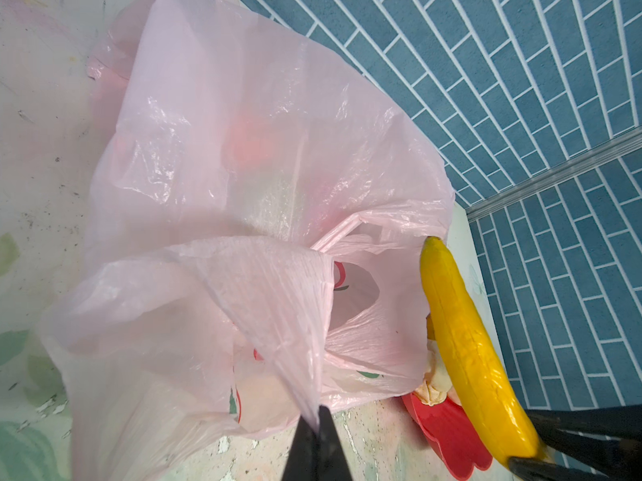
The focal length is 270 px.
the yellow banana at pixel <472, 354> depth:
0.163 m.
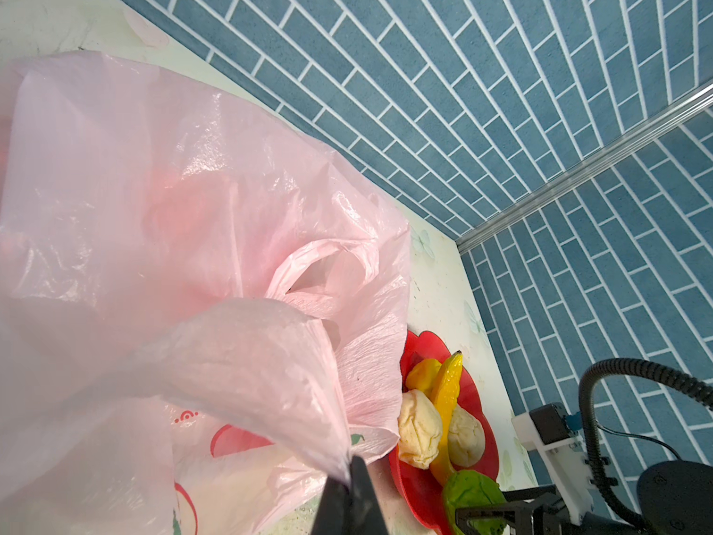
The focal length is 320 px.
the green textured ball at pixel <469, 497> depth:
0.335 m.
